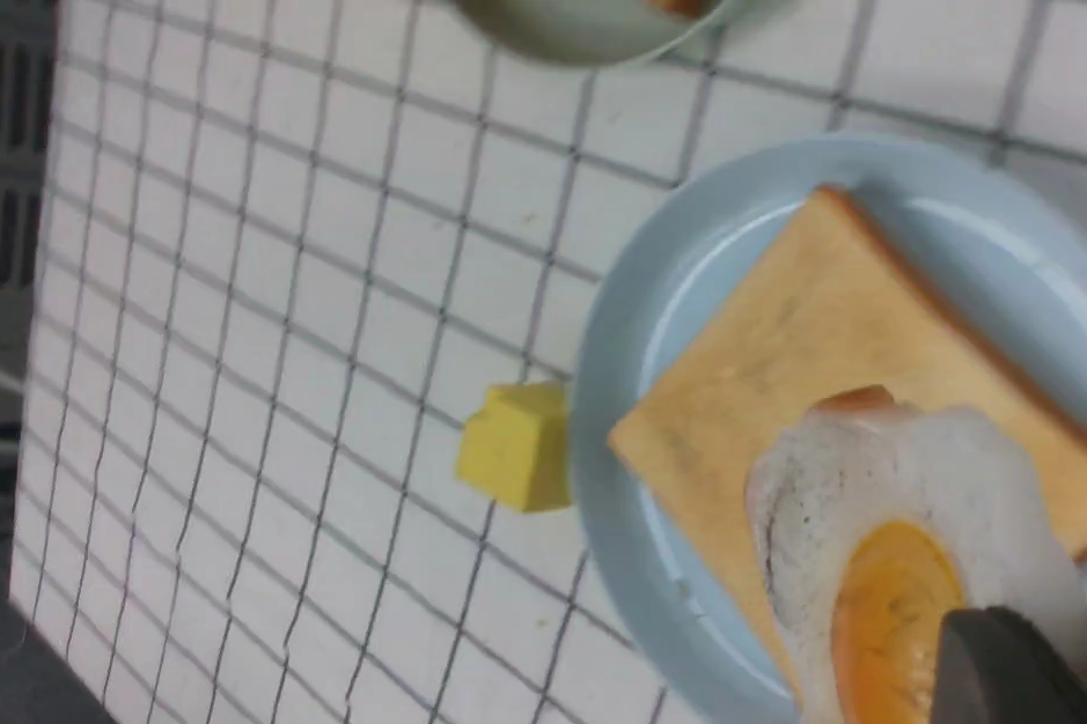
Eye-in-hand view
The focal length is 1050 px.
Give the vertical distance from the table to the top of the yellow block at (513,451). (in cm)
Its top is 3.6 cm up.

